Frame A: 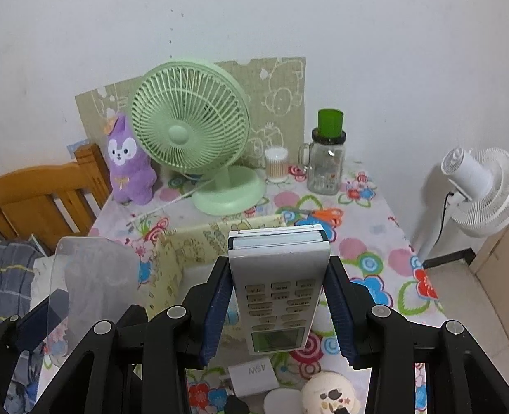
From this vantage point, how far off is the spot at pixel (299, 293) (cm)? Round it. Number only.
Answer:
12
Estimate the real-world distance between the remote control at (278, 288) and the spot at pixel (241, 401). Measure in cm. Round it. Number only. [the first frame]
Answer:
25
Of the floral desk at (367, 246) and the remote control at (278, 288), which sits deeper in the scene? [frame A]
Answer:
floral desk
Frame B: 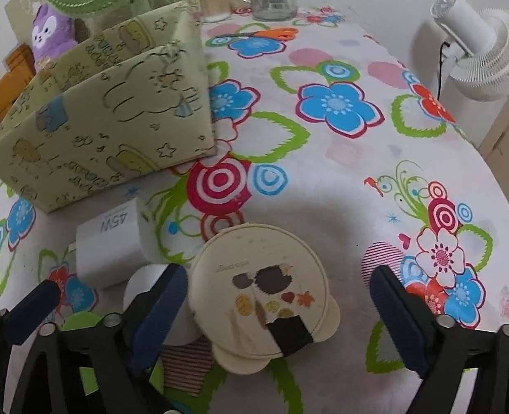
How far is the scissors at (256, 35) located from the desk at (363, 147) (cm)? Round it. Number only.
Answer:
26
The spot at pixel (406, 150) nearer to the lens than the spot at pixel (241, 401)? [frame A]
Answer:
No.
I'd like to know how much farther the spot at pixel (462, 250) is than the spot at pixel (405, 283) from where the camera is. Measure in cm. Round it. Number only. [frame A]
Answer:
71
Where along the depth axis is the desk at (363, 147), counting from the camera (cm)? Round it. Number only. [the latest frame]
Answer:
18
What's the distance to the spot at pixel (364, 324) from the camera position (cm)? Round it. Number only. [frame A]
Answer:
7
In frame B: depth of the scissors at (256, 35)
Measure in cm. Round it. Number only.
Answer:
32
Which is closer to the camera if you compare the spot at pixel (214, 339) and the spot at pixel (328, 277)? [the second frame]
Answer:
spot at pixel (214, 339)
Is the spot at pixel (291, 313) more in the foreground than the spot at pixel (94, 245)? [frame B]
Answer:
Yes.
